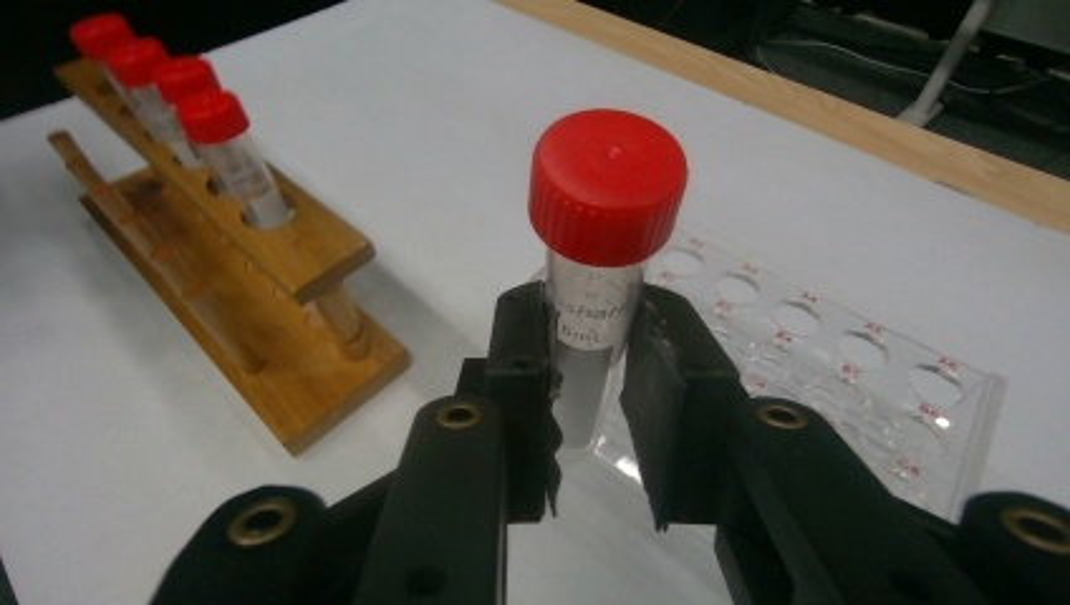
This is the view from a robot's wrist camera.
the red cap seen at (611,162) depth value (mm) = 61
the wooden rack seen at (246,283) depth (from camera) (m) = 0.290
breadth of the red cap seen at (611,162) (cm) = 1.7
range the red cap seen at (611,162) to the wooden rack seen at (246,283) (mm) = 281
